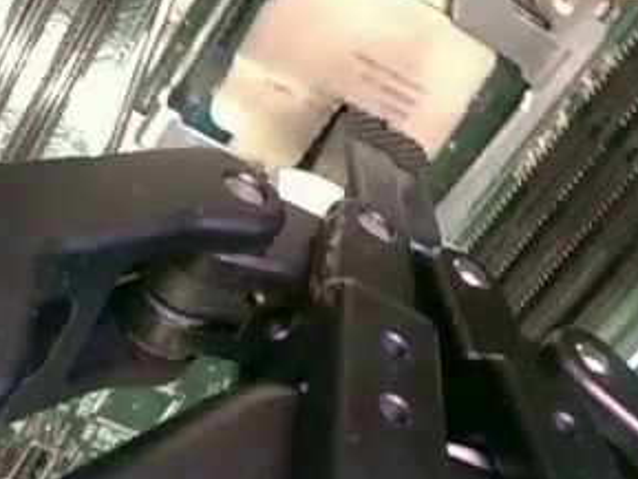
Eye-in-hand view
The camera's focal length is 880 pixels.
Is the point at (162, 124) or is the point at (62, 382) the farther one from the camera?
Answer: the point at (162, 124)
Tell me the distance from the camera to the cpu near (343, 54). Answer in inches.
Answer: approximately 6.3 inches
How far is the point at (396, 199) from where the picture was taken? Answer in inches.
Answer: approximately 5.8 inches
